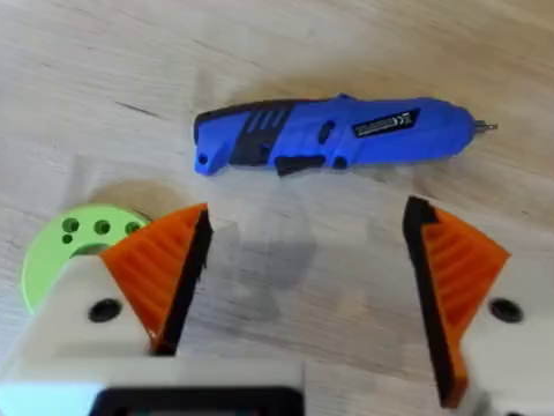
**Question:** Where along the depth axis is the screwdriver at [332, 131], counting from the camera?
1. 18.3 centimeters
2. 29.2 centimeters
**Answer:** 2.

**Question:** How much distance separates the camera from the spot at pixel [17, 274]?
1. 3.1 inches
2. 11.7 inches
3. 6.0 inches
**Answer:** 2.

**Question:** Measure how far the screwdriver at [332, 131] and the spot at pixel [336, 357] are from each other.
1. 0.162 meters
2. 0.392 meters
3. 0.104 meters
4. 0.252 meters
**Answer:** 1.

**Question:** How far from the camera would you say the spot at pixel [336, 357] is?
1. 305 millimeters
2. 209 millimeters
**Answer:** 1.

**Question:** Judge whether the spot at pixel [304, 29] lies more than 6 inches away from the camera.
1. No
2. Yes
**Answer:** 2.

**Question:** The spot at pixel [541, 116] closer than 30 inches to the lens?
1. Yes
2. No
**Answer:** 1.

